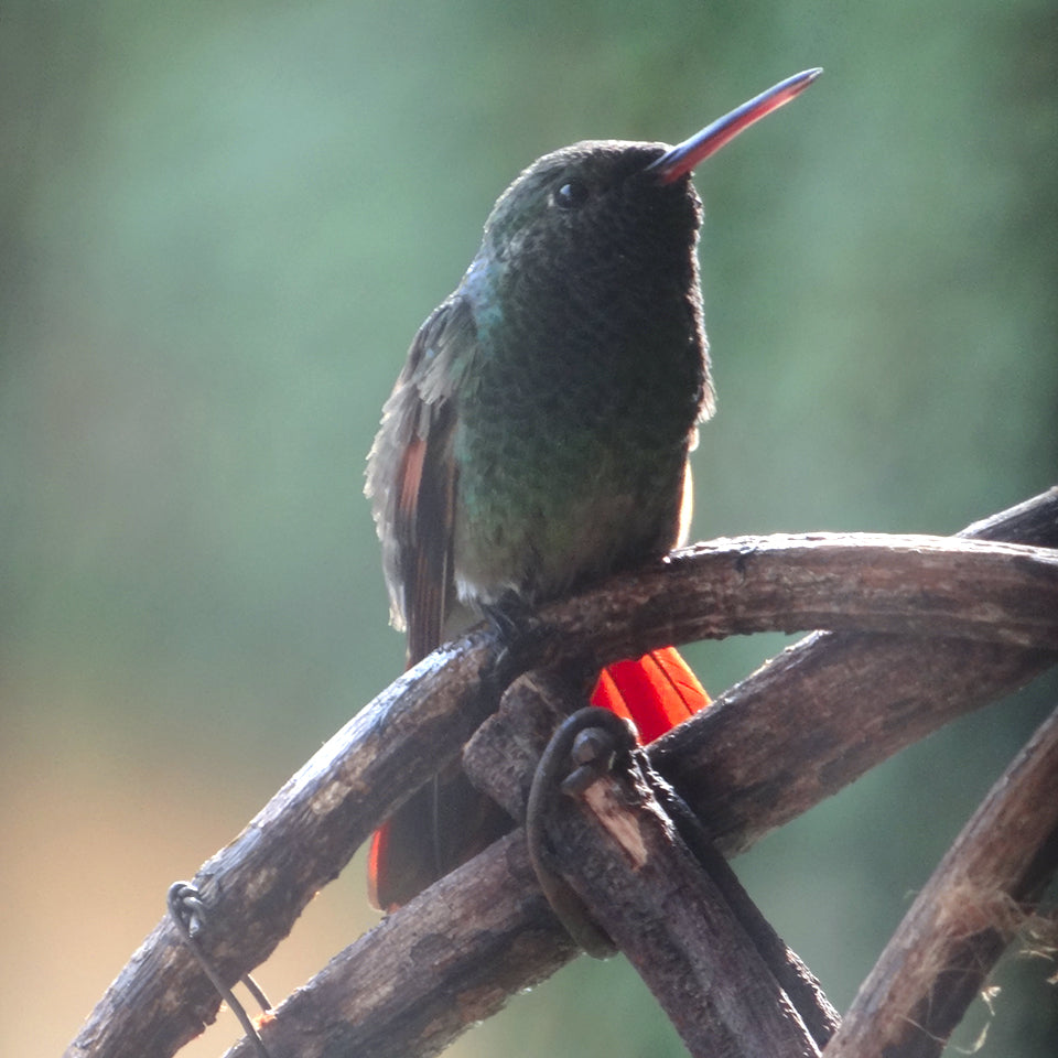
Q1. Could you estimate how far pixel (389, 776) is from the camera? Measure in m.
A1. The estimated depth of pixel (389, 776) from the camera is 0.177 meters.

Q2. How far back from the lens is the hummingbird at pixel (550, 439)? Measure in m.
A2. The range from the camera to the hummingbird at pixel (550, 439) is 0.193 meters.

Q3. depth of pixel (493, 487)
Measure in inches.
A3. The estimated depth of pixel (493, 487) from the camera is 7.8 inches.

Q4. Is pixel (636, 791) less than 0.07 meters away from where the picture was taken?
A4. Nope

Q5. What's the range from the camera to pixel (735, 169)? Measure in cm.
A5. The camera is separated from pixel (735, 169) by 27.0 centimeters.

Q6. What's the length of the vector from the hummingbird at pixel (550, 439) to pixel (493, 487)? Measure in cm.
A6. The estimated distance from pixel (493, 487) to the hummingbird at pixel (550, 439) is 0.9 centimeters.

